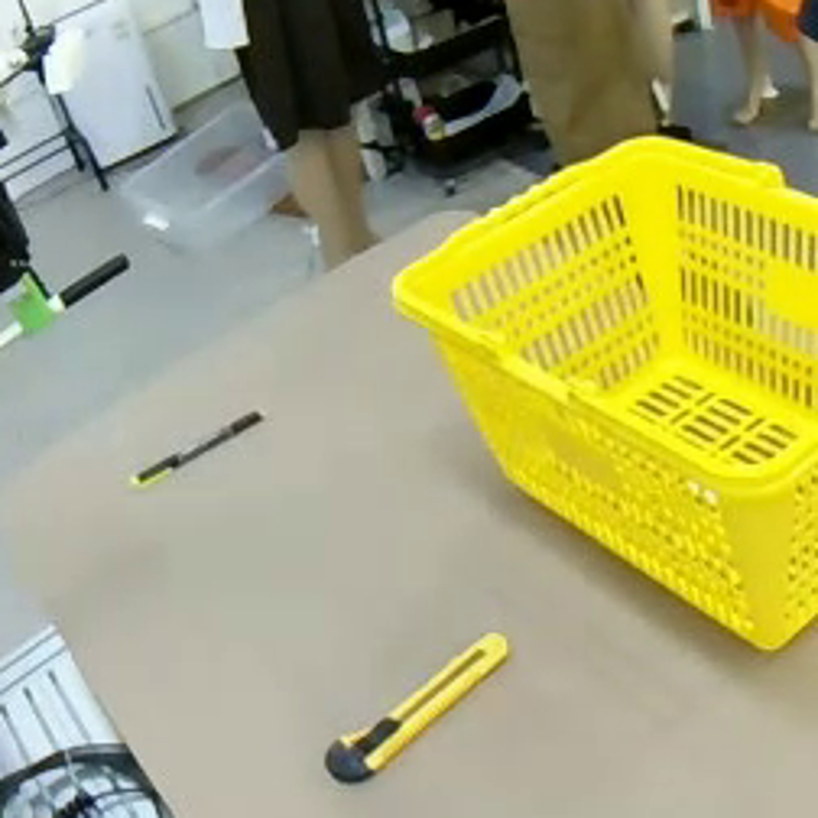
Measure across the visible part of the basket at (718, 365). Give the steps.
Real size ≈ 27.7 cm
Edges: (578, 527), (800, 195)
Size in pixels = sqrt((800 - 578)^2 + (527 - 195)^2) = 399 px
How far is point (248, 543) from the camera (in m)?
0.916
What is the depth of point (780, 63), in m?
3.363
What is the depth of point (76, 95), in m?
3.763
